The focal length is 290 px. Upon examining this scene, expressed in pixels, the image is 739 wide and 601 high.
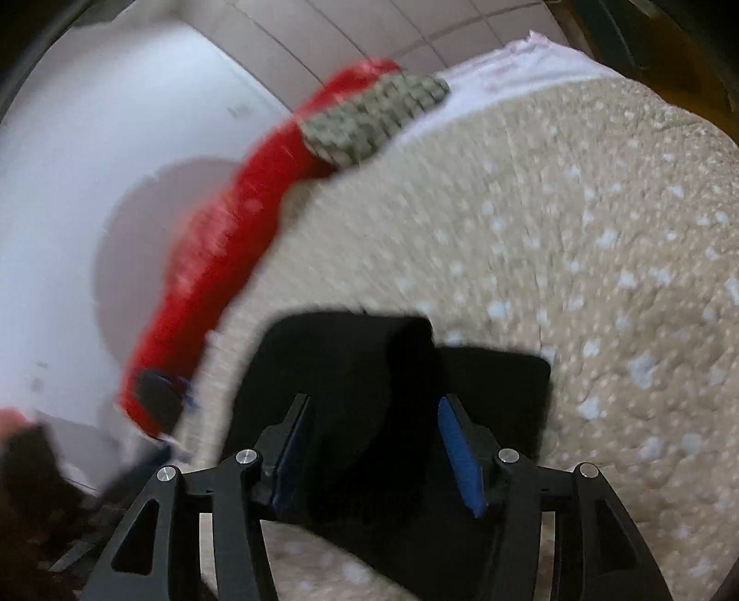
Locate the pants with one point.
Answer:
(351, 370)

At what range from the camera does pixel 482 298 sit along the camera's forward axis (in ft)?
0.602

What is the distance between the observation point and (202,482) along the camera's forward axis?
0.065 metres

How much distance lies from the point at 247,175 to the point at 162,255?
0.983 meters

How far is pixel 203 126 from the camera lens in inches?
51.76

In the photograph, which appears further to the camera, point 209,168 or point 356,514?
point 209,168

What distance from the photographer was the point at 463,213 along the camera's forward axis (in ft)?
0.817

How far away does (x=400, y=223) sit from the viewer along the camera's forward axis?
30.6cm

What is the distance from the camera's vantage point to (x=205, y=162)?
1353 millimetres

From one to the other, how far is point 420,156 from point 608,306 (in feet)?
1.239

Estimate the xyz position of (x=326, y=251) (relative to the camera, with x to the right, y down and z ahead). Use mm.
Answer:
(-65, -110, 398)

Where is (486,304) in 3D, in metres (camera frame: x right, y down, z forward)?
(0.076, -0.015, 0.178)

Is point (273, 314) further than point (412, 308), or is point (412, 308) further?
point (273, 314)

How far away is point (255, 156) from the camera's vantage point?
624 millimetres

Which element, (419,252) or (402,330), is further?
(419,252)

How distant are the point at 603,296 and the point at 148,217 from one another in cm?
179.4

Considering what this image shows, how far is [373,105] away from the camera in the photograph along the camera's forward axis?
57.5 centimetres

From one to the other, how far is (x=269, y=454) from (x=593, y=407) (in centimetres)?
13.8
